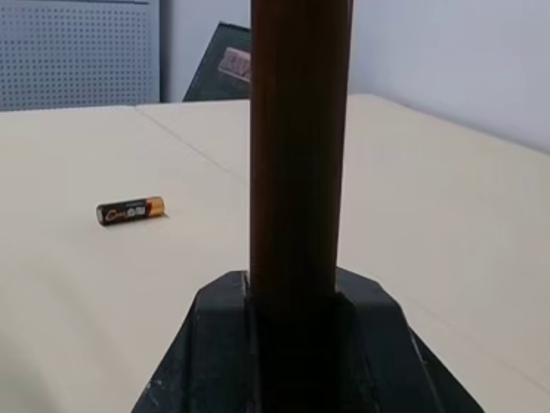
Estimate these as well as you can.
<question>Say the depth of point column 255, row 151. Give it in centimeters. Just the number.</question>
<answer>7.6</answer>
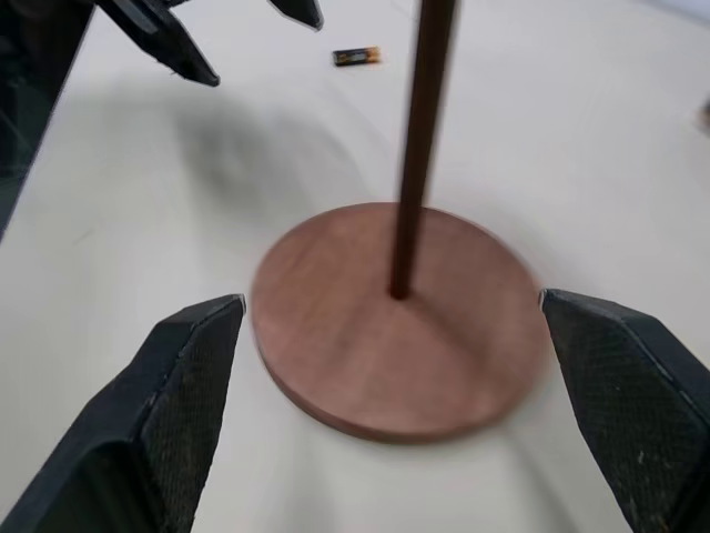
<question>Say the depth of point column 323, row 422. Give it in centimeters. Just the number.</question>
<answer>17.4</answer>
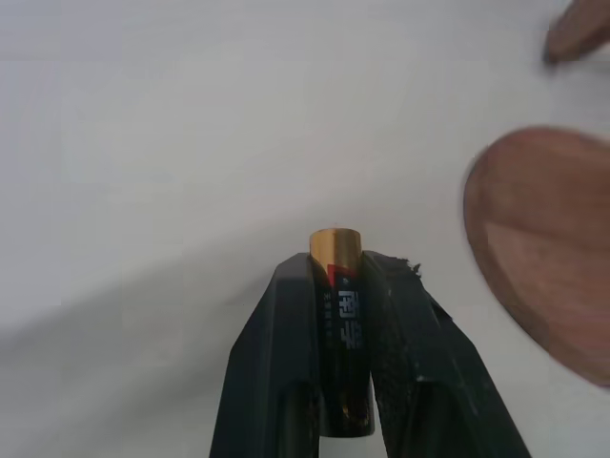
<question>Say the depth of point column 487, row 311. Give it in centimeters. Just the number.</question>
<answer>15.9</answer>
